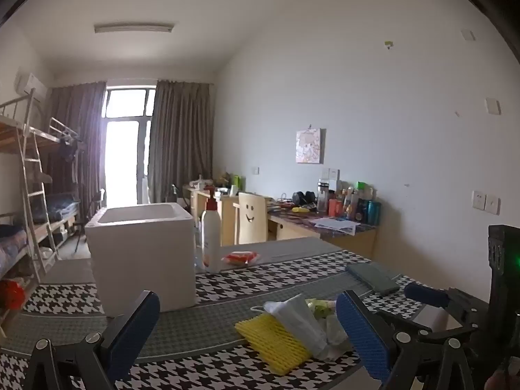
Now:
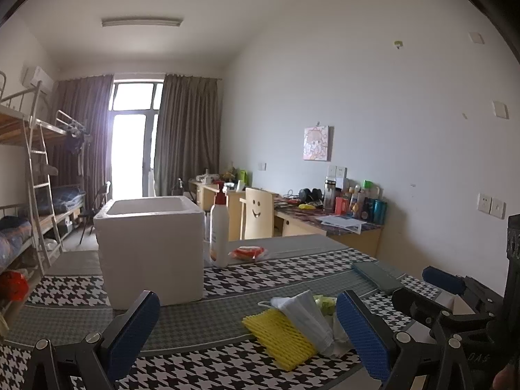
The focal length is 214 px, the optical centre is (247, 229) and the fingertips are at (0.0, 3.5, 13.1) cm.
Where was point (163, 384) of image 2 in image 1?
out of view
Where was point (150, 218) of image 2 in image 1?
[141, 225]
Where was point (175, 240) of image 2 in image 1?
[166, 247]
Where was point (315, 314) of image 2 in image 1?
[308, 318]
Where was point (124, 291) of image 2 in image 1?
[118, 298]
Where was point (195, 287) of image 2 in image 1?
[188, 293]
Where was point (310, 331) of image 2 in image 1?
[303, 335]
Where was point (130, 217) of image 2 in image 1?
[121, 225]
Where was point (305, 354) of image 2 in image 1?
[299, 358]
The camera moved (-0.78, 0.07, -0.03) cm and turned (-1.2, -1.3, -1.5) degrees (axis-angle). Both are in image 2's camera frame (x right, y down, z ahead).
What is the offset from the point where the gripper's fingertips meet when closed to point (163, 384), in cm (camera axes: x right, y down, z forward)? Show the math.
Same point in image 1: out of view, so can't triangulate
Depth by eye ≈ 18.1 cm
Right of the camera ≈ -9.5 cm
Down from the camera ≈ 17.4 cm
Offset = (right, down, depth) - fingertips = (-9.5, 17.4, 18.1) - (0.0, 3.5, 13.1) = (-9.5, 13.9, 5.0) cm
Between the fingers? no
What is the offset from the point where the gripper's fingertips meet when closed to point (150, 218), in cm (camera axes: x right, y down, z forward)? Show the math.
Same point in image 1: (141, 225)
Lens distortion: small
With the camera's turn undone = (141, 225) rotated by (1.2, 1.3, 1.5) degrees = (147, 218)
Disparity in x = 147 - 150 = -3 px, too small to triangulate
Depth by eye ≈ 27.7 cm
Right of the camera ≈ -13.6 cm
Down from the camera ≈ -1.6 cm
Offset = (right, down, depth) - fingertips = (-13.6, -1.6, 27.7) - (0.0, 3.5, 13.1) = (-13.6, -5.1, 14.6) cm
Between the fingers? no
